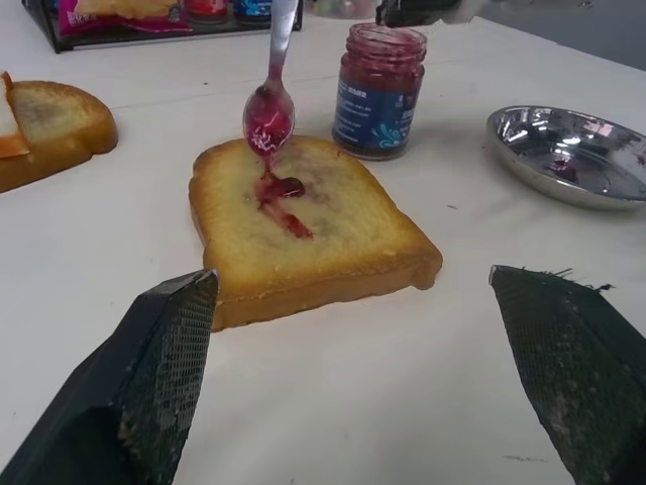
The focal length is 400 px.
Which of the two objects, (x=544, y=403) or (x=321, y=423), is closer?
(x=544, y=403)

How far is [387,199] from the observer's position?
0.224 m

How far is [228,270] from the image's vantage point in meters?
0.168

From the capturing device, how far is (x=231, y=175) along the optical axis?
0.223 m

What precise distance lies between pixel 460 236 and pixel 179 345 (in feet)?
0.643

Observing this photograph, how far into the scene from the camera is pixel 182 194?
239 mm

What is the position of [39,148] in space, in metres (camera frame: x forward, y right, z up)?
(0.239, -0.173, 0.060)

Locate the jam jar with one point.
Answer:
(379, 89)

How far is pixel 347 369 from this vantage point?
159mm

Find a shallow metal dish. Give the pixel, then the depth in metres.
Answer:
[571, 155], 0.327 metres

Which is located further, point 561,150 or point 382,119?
point 561,150

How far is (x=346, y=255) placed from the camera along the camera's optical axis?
0.184m

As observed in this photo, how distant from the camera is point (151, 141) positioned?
0.930ft

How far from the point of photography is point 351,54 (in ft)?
0.861

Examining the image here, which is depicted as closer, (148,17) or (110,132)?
(110,132)

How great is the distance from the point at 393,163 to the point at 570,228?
0.127 m

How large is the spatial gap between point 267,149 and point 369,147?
0.093 meters

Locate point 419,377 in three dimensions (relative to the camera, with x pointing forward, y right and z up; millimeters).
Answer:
(159, 38, -52)

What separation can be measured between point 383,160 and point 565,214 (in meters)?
0.131
